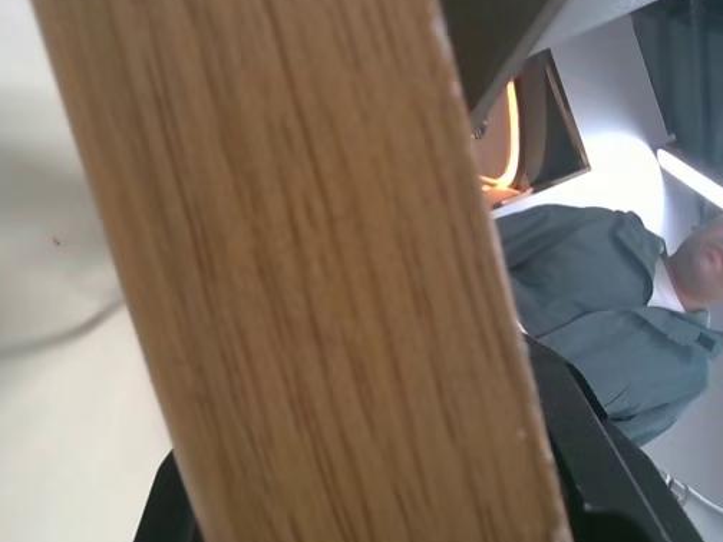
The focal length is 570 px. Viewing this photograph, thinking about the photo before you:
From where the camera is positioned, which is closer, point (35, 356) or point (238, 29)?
point (238, 29)

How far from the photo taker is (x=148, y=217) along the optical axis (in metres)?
0.056

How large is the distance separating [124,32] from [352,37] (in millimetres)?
22

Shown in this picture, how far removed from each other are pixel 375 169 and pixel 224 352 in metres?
0.023

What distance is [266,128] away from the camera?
5.6 centimetres

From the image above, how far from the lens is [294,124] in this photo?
5.6cm

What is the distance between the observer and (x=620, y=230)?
39.99 inches

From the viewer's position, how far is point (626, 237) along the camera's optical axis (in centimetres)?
101.2

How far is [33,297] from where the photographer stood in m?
0.239

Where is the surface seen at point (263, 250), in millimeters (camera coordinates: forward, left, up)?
(56, 10, 2)

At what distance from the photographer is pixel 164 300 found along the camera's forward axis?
56mm

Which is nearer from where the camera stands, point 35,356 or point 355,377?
point 355,377

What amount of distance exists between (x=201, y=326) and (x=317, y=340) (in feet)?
0.039

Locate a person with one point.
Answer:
(633, 317)

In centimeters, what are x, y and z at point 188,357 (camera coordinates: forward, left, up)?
(5.6, 1.7, -0.9)

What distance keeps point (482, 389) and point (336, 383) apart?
0.047 ft

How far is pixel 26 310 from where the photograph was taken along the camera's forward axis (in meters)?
0.233
